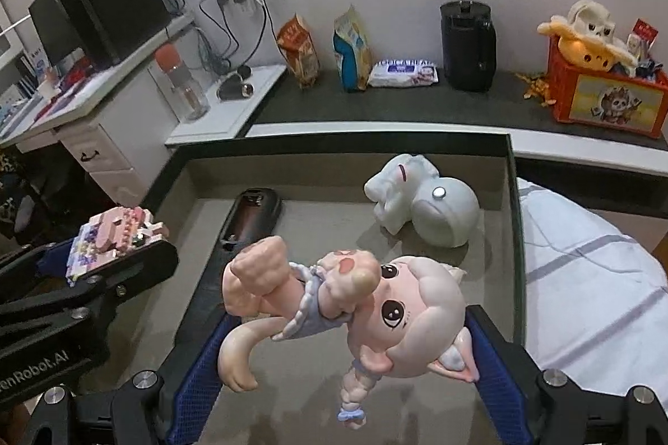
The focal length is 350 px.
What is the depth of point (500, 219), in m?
0.227
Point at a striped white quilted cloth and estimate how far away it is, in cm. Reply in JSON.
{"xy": [604, 320], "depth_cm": 16.5}
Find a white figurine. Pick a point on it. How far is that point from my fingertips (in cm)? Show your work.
Where the fingertips would meet: pixel (349, 315), depth ≈ 12.9 cm
White figurine: pixel (408, 189), depth ≈ 20.5 cm
Forward = object depth - fingertip depth = 20.5 - 12.9 = 7.6 cm
Right of the fingertips ≈ 3.6 cm
Down from the fingertips ≈ -5.5 cm
Straight-line distance = √(forward² + right² + down²) = √(7.6² + 3.6² + (-5.5)²) = 10.0 cm
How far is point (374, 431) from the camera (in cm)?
16.5
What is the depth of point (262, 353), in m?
0.207
